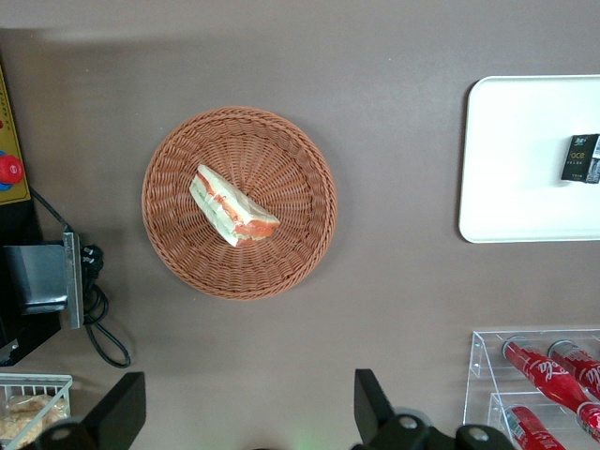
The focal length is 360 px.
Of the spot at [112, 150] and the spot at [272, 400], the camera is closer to the spot at [112, 150].
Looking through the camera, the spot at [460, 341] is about 65.7 cm away.
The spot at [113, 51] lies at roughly 54.7 cm from the camera.
